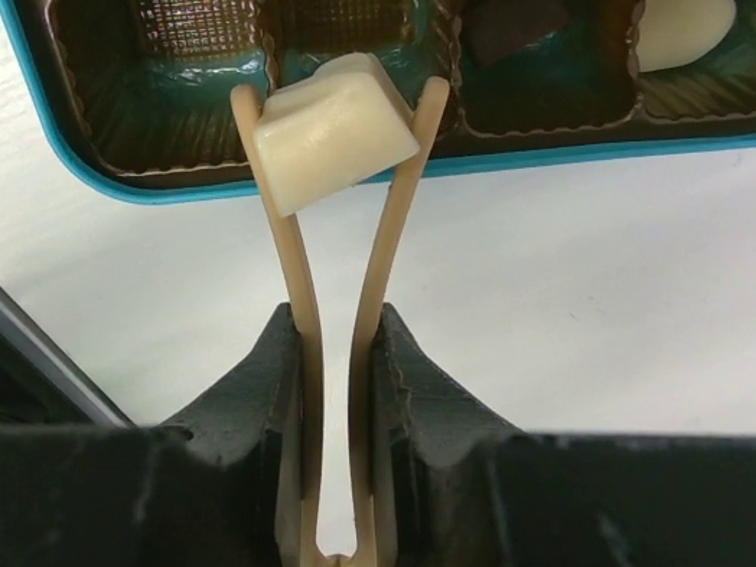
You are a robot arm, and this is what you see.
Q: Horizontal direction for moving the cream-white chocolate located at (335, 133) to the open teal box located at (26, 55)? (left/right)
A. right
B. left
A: B
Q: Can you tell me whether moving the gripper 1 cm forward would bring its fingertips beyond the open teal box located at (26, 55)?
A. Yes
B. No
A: B
